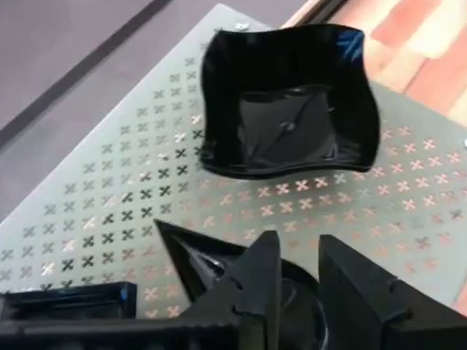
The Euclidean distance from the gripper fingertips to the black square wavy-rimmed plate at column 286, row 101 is 0.131 metres.
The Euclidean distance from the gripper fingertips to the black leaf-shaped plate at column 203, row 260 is 0.077 metres.
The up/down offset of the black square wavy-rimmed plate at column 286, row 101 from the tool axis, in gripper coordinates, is 0.030 metres up.
